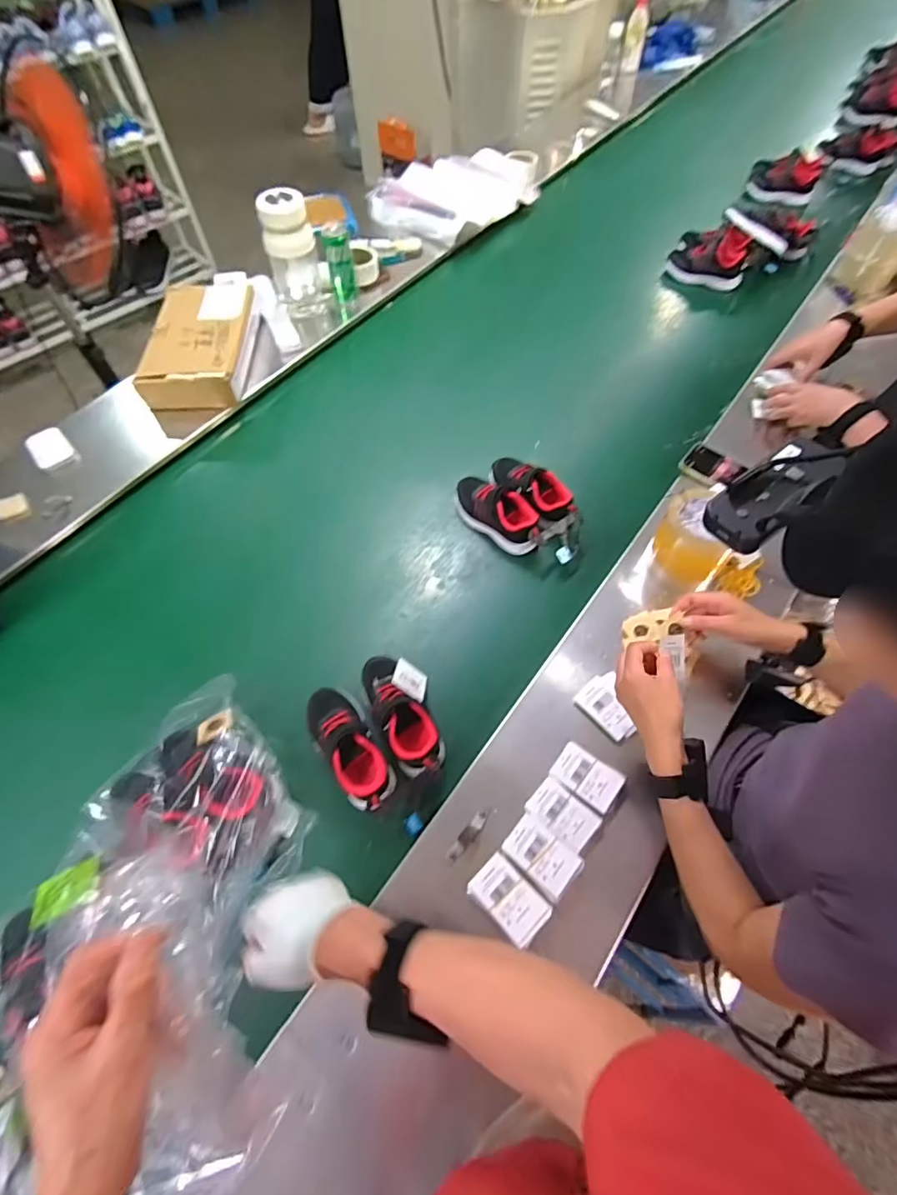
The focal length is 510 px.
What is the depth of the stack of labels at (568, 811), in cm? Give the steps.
Edges: (534, 791), (592, 839)
True size across the view ≈ 9.3 cm
Size in the image = sqrt((592 - 534)^2 + (839 - 791)^2) = 75 px
Depth = focal length * true size / size in the image = 510 * 9.3 / 75 = 63.2 cm
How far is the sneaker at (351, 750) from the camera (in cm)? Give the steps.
Edges: (317, 690), (382, 807)
True size across the view ≈ 18.0 cm
Size in the image = sqrt((382 - 317)^2 + (807 - 690)^2) = 134 px
Depth = focal length * true size / size in the image = 510 * 18.0 / 134 = 68.5 cm
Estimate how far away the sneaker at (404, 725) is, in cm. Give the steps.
Edges: (386, 656), (418, 778)
True size across the view ≈ 17.5 cm
Size in the image = sqrt((418 - 386)^2 + (778 - 656)^2) = 126 px
Depth = focal length * true size / size in the image = 510 * 17.5 / 126 = 70.8 cm
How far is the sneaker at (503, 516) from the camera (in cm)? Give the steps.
Edges: (457, 484), (538, 543)
True size across the view ≈ 17.1 cm
Size in the image = sqrt((538 - 457)^2 + (543 - 484)^2) = 100 px
Depth = focal length * true size / size in the image = 510 * 17.1 / 100 = 87.2 cm
